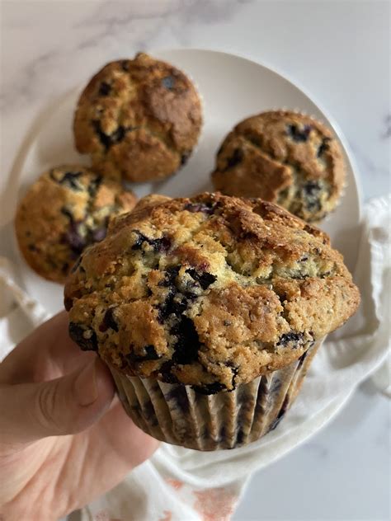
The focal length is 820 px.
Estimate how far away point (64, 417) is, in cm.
30.7
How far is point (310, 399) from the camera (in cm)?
39.3
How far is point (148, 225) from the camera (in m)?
0.268
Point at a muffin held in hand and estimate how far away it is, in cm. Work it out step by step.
Pixel: (209, 312)
Opposite edges: (70, 335), (357, 290)
Apparent size = √((357 − 70)² + (335 − 290)²) = 291 px
Real size ≈ 9.3 cm
Distance = focal length × real size / apparent size = 820 × 9.3 / 291 = 26.2 cm
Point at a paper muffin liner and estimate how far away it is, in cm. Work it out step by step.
Pixel: (212, 410)
Opposite edges: (129, 415), (294, 398)
Apparent size = √((294 − 129)² + (415 − 398)²) = 166 px
Real size ≈ 5.8 cm
Distance = focal length × real size / apparent size = 820 × 5.8 / 166 = 28.7 cm
